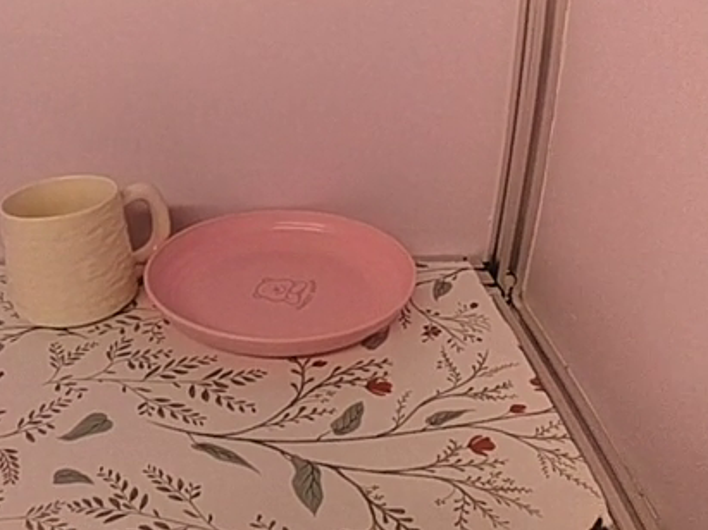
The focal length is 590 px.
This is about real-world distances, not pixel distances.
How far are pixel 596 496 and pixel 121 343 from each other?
0.31 meters

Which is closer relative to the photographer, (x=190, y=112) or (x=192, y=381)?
(x=192, y=381)

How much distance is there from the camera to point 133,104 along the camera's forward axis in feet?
1.49

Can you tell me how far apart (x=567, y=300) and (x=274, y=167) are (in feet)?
0.89

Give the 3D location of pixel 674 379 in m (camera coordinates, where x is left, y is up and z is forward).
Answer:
(-0.194, -0.067, 0.313)

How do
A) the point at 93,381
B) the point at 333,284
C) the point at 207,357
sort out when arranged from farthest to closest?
the point at 333,284
the point at 207,357
the point at 93,381

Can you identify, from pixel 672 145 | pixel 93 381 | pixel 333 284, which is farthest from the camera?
pixel 333 284

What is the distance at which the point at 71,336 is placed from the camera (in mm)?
376

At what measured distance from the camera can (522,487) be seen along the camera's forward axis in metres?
0.28

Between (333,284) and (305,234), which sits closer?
(333,284)

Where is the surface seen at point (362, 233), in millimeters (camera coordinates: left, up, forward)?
(-7, 26, 487)

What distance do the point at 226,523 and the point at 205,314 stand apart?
0.589 ft

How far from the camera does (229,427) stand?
312mm

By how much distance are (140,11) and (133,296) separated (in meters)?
0.23

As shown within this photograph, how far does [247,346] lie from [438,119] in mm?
268

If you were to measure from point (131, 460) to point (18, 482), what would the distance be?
6.4 cm

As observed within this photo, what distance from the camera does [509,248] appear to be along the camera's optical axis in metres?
0.54

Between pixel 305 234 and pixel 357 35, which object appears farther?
pixel 305 234

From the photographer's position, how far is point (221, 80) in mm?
456

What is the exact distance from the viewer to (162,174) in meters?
0.49

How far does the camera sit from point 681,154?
306 mm

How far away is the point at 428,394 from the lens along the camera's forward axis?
34.9 centimetres

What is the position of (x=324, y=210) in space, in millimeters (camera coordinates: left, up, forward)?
(26, 48, 522)
